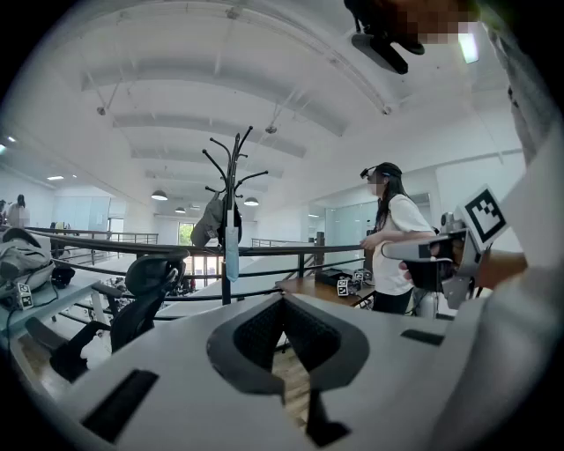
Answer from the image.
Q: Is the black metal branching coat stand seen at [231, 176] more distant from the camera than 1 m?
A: no
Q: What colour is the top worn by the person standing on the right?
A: White.
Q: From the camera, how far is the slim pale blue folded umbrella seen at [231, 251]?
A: about 0.60 m
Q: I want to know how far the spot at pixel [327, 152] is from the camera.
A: about 3.15 m
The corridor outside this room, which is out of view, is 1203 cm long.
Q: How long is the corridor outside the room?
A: 1203 cm.
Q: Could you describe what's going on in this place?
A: This is a bright, white indoor space with a high arched ceiling, hanging lamps and dark railings, seen through a fisheye lens. A person with long dark hair and a device strapped to their head stands near a table on the right, close to some equipment with a square black-and-white marker. Office chairs and desks are on the left, and a rack with things hanging on it stands near the middle.
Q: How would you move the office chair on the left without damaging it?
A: Hold the backrest and roll it gently.
